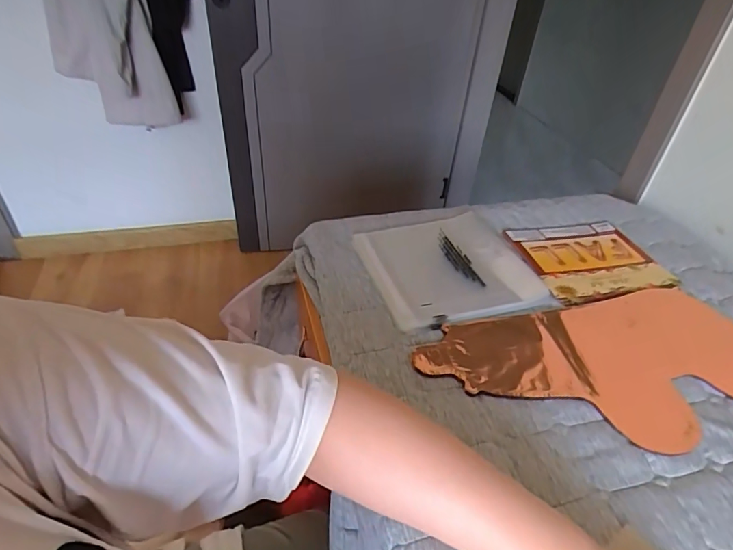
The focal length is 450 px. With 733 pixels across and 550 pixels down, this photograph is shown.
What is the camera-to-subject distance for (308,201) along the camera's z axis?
1557 millimetres

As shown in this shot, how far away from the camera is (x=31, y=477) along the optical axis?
0.221 meters

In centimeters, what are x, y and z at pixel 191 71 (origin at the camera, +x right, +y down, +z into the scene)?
(-49.0, -56.9, 125.4)

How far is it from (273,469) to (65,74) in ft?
4.249

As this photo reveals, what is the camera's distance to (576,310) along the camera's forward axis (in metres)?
0.573

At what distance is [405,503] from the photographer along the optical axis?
0.332m

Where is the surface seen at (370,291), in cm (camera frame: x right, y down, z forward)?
(0.5, 2.1, 57.0)

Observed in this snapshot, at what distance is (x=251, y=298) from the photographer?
47.10 inches

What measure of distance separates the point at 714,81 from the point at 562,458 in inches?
31.64

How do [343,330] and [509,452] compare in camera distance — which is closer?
[509,452]

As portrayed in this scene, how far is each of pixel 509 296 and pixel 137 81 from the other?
44.26 inches

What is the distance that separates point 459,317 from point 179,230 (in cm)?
135.7

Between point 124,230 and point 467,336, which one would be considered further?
point 124,230

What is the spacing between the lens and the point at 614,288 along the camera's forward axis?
613 mm

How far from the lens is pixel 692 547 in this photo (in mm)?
365

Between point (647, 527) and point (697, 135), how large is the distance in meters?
0.809

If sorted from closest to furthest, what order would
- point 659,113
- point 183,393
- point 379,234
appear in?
point 183,393
point 379,234
point 659,113

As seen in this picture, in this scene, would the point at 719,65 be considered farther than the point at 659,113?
No

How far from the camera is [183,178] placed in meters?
1.503

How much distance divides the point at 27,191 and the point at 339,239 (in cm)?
131.7

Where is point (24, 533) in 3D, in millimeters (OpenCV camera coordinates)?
(-157, 119, 206)

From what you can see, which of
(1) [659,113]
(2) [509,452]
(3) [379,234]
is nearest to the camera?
(2) [509,452]

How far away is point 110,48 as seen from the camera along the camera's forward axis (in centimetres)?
111.1
